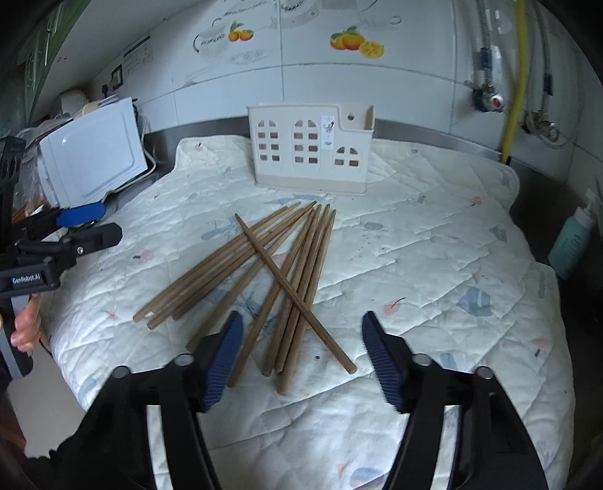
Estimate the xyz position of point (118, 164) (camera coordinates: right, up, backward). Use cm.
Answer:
(-48.9, 24.8, -44.2)

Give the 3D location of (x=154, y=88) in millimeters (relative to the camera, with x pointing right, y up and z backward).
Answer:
(-420, 485, -434)

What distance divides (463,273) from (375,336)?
0.608 feet

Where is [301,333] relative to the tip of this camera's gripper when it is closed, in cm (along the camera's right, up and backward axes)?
(-0.1, -2.2, -4.0)

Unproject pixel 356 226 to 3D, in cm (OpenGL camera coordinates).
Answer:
(7.0, 3.7, -28.2)

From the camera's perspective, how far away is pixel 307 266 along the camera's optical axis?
0.225 meters

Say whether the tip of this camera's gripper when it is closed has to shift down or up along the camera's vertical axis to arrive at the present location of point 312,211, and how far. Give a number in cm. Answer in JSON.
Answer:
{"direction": "up", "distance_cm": 9.6}

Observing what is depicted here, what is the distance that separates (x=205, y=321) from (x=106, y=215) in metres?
0.497

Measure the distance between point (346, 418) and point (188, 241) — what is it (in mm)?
259

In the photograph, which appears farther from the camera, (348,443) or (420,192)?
(420,192)

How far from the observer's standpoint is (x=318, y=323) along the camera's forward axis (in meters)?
0.171

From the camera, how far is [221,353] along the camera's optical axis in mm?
84

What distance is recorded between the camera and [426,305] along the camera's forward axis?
0.609ft

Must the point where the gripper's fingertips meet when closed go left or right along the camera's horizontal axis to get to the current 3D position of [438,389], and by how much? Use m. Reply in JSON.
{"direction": "right", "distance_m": 0.044}

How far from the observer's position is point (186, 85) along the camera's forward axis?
0.414 meters

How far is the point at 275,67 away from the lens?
0.346 meters

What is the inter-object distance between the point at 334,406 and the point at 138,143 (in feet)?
2.371

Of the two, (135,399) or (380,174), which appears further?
(380,174)

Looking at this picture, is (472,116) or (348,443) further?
(472,116)

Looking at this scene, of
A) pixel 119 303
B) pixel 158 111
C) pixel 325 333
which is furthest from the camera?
pixel 158 111

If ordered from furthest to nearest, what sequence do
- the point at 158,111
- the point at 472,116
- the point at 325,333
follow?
the point at 158,111 > the point at 472,116 > the point at 325,333

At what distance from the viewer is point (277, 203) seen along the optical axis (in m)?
0.333

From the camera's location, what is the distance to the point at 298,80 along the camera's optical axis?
13.97 inches

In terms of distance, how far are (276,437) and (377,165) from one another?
0.415 m

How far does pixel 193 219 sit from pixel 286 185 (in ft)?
0.513

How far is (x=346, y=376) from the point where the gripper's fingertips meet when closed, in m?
0.059

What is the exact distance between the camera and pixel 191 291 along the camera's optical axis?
20.7cm
